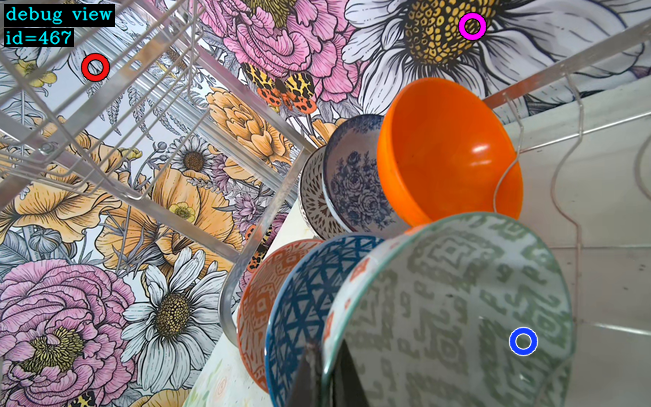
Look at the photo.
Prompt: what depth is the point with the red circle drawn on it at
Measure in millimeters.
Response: 627 mm.

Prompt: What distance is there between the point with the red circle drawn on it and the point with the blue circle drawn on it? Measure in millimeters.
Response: 924 mm.

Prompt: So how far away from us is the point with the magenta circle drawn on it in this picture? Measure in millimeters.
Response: 244 mm.

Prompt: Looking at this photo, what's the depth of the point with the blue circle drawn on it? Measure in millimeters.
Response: 116 mm.

